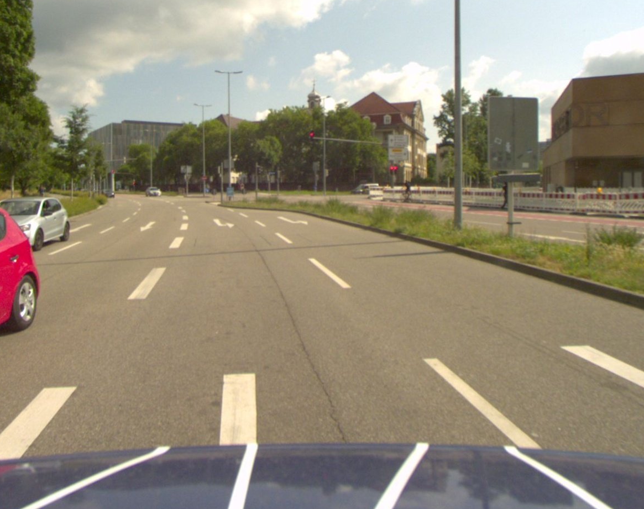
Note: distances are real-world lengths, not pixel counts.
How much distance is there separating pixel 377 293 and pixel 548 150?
46.0 m

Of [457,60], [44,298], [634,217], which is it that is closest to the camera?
[44,298]

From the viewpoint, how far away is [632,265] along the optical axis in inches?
382

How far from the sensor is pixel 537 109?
37.5 feet

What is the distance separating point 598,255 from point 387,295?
450 cm

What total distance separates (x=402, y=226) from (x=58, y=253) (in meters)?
9.80

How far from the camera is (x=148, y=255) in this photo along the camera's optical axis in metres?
12.1

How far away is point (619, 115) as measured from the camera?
3061 cm

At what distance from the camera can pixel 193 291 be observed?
8013 mm

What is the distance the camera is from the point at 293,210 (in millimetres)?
27829

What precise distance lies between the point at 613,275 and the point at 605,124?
26.2 m

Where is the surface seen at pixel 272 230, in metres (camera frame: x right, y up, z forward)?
(-1.91, 0.88, 18.18)

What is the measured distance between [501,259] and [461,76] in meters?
5.77

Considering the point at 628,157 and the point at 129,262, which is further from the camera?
the point at 628,157

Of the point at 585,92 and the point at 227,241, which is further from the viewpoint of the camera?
the point at 585,92

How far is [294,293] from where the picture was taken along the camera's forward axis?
25.5 feet

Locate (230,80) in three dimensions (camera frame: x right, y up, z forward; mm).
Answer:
(-8744, 16244, 44835)

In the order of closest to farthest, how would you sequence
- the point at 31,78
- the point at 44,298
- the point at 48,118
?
the point at 44,298 < the point at 31,78 < the point at 48,118

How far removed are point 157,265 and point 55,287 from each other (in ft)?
8.29

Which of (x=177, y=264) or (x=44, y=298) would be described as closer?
(x=44, y=298)

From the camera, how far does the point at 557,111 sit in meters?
40.8

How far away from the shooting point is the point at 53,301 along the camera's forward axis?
288 inches

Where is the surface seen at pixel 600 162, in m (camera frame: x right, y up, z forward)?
(17.38, 6.06, 34.56)
